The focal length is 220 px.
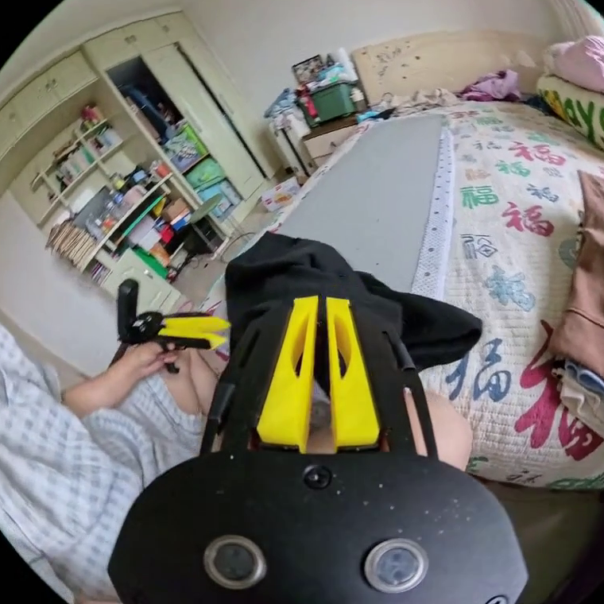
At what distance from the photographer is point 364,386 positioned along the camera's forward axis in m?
0.070

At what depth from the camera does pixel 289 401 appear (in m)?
0.068

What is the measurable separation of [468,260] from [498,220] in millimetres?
141

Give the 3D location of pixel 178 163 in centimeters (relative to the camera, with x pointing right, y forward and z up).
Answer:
(-126.8, 181.4, 138.1)

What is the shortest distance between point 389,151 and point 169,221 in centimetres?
215.8

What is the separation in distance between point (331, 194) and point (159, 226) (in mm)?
2175

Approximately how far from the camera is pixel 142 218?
1.812m

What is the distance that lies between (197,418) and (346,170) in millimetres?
951

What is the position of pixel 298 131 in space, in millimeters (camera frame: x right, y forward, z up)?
(-62, 1744, 1593)

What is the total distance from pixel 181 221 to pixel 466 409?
2500 mm

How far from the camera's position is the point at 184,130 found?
1762 mm

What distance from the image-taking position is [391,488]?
3.9 centimetres

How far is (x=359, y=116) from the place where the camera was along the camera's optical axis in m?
1.340

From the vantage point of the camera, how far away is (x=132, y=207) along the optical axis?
1.606m

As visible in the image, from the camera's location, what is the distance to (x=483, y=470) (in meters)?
0.201

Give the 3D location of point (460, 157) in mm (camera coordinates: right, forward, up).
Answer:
(503, 517, 473)

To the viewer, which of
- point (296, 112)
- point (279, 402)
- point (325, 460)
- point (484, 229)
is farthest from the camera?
point (296, 112)

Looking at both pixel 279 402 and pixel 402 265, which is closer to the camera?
pixel 279 402

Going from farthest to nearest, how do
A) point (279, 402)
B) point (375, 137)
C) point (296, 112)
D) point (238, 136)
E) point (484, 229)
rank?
point (238, 136)
point (296, 112)
point (375, 137)
point (484, 229)
point (279, 402)

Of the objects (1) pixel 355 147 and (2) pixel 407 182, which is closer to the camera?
(2) pixel 407 182

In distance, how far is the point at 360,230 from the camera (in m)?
0.487

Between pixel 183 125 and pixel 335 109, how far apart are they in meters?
1.566

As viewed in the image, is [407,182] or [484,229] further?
[407,182]
